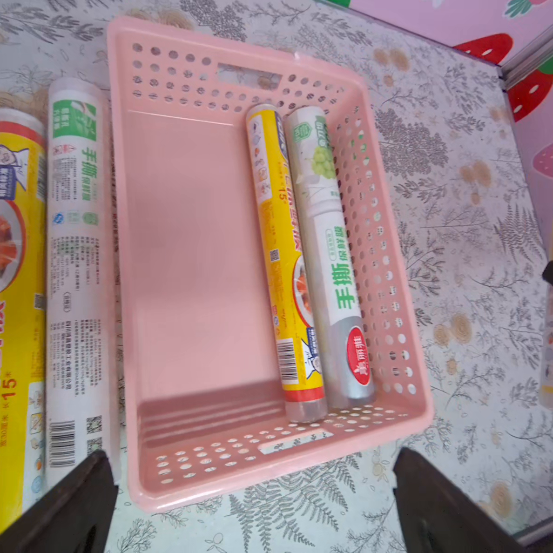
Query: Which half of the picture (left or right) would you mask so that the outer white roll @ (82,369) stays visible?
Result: right
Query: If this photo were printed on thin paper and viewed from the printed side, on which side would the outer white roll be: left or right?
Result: left
